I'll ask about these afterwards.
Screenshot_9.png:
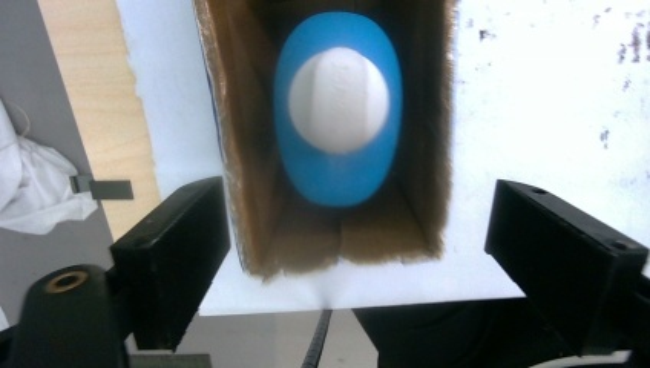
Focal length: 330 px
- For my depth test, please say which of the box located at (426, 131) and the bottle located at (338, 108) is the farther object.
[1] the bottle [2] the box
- [2]
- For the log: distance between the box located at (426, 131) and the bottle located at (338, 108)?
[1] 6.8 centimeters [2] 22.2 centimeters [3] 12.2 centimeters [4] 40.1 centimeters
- [1]
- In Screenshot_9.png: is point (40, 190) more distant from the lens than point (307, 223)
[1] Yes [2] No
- [1]
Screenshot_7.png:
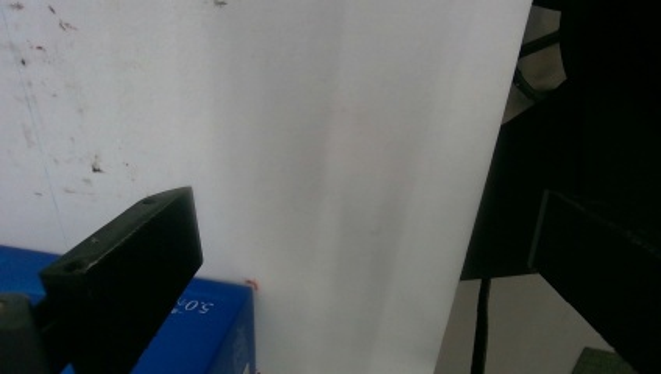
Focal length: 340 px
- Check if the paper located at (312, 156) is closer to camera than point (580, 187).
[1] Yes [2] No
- [1]
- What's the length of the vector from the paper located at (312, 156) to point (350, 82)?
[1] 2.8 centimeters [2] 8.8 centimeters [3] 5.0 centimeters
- [3]
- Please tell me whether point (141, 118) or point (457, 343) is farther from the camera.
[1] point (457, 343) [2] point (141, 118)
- [1]
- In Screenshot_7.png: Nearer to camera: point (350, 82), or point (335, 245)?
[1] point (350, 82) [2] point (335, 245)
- [1]
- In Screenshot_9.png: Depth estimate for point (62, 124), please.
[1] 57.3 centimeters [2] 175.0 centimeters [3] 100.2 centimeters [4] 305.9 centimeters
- [3]
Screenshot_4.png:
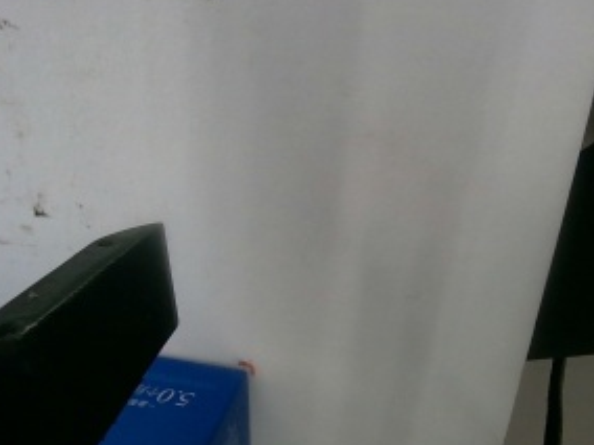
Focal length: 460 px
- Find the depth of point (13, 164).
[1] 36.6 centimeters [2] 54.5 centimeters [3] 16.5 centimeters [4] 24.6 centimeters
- [4]
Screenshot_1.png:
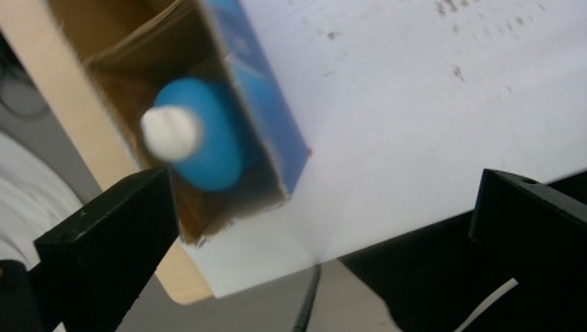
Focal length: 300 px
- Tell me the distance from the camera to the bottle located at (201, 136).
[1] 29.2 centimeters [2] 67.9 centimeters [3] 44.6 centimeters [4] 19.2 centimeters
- [4]
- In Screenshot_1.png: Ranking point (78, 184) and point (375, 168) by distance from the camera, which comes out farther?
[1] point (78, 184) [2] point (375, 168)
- [1]
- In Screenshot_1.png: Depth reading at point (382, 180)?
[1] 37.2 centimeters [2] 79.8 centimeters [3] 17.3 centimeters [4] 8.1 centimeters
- [1]
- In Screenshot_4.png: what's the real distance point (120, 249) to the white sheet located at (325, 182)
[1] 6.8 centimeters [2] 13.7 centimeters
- [2]
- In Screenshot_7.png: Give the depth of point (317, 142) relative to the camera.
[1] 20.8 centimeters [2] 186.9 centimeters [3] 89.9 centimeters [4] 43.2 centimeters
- [1]
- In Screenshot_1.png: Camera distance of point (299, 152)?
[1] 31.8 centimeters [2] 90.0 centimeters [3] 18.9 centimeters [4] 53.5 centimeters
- [1]
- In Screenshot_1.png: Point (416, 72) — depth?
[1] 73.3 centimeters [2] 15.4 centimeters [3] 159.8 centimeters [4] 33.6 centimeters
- [4]
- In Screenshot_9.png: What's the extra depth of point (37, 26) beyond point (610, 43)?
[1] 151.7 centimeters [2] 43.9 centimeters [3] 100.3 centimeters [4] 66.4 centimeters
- [4]
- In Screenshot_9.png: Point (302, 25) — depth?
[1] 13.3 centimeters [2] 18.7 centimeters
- [1]
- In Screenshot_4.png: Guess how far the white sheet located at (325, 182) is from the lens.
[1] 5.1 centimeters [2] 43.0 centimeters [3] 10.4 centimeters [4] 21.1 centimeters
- [4]
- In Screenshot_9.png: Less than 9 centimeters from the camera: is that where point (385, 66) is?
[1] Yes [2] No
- [2]
